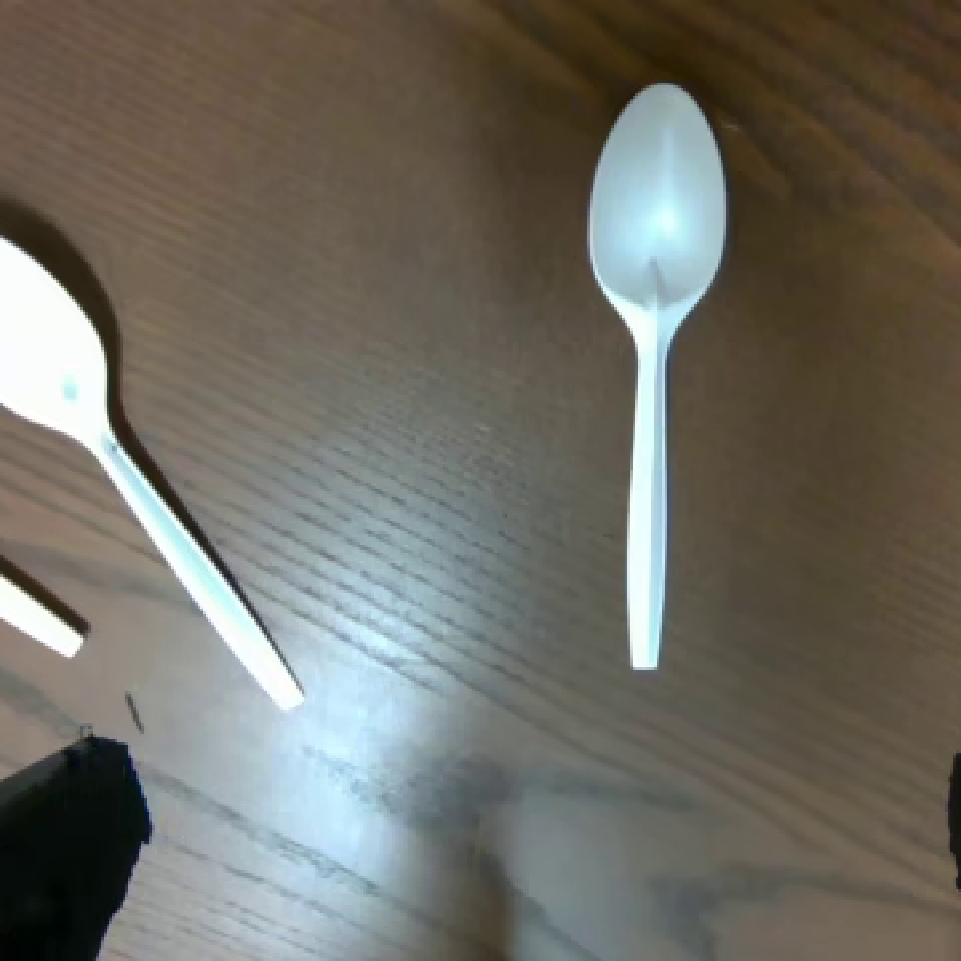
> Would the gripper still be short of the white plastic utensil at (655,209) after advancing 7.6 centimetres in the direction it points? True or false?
true
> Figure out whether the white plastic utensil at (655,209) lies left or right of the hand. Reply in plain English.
To reach the white plastic utensil at (655,209), the hand has to go right.
